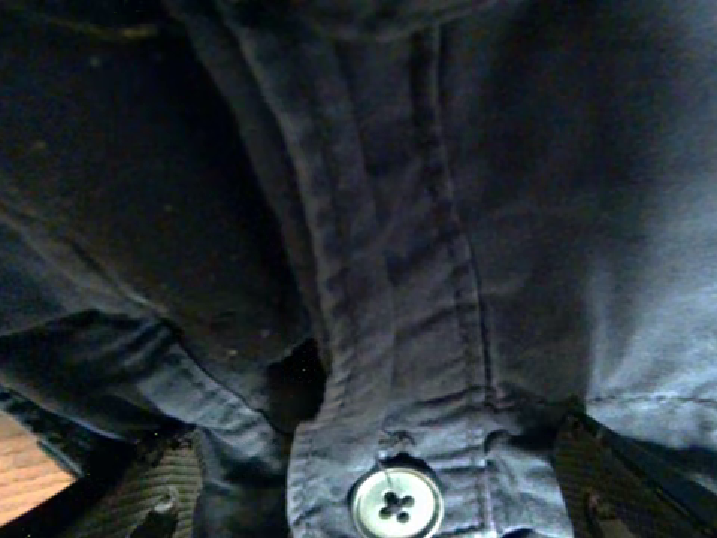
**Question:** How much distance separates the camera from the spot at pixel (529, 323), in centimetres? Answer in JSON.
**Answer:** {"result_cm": 8.1}

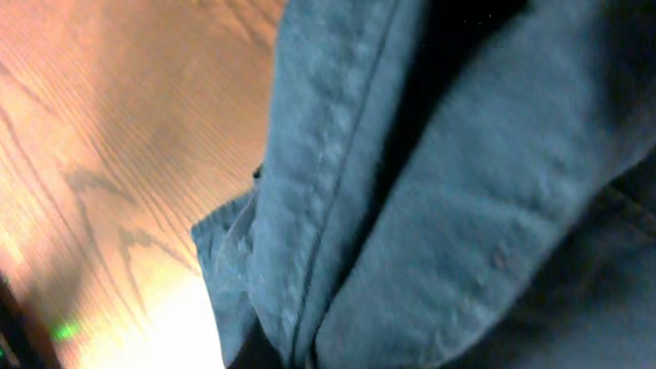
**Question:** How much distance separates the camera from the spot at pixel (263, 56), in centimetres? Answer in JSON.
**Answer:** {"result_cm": 29.9}

